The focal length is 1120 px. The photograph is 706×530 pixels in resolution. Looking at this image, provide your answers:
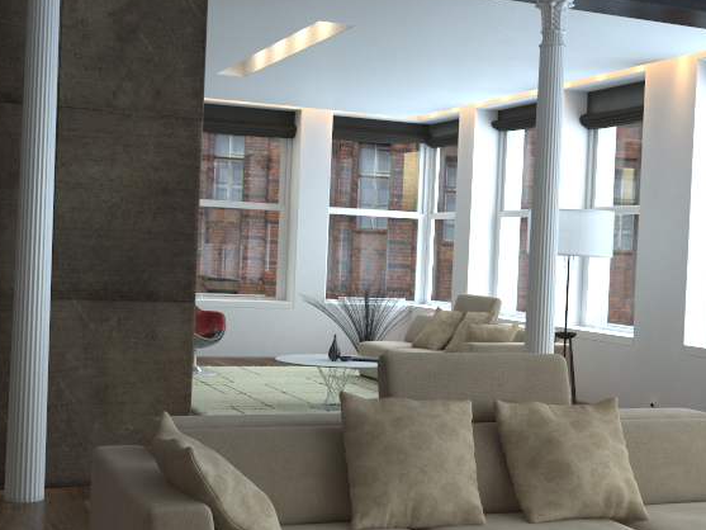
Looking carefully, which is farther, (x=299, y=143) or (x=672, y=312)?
(x=299, y=143)

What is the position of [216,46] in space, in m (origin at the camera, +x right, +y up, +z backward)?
(-1.15, 1.85, -9.54)

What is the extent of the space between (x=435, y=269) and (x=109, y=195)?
8.58m

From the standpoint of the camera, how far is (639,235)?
382 inches

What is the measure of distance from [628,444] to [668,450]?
7.3 inches

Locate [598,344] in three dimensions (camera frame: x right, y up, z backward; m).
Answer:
(2.25, -0.73, -10.23)

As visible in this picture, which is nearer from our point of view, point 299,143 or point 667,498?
point 667,498

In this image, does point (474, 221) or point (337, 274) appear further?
point (337, 274)

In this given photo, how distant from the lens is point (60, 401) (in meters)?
5.98

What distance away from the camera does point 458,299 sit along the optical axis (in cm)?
1127

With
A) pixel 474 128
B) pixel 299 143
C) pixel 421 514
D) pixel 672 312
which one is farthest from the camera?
pixel 299 143

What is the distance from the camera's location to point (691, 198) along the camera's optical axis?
358 inches

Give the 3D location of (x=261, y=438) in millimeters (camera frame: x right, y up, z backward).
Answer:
(-312, -593, -3858)

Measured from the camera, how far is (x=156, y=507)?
10.2 ft

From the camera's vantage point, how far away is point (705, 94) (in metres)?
9.11

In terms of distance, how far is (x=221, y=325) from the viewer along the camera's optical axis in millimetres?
11662

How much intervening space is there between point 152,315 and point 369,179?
8355 mm

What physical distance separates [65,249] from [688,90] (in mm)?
5499

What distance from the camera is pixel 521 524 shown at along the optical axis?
389cm

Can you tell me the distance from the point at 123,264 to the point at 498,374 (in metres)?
2.58

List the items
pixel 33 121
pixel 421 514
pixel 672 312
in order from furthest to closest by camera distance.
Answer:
pixel 672 312 > pixel 33 121 > pixel 421 514

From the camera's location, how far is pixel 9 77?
230 inches

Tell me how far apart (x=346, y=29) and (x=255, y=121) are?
5.19 metres
